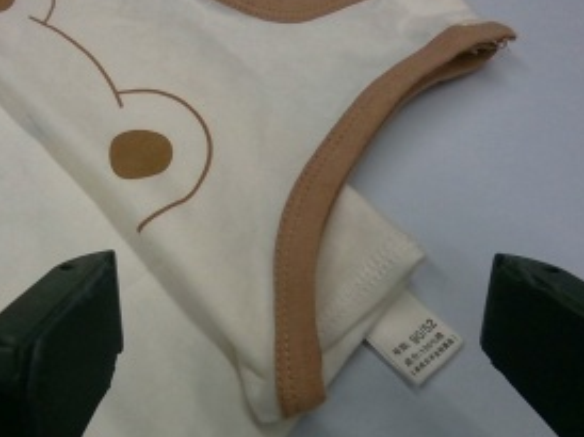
**Question:** Is there more horizontal room between the bodysuit and the right edge of the photo than between it and the left edge?
**Answer:** yes

**Question:** From the middle of the image, which direction, left or right, should a sideways sweep go so that it meets the bodysuit on its way to the border?
**Answer:** left

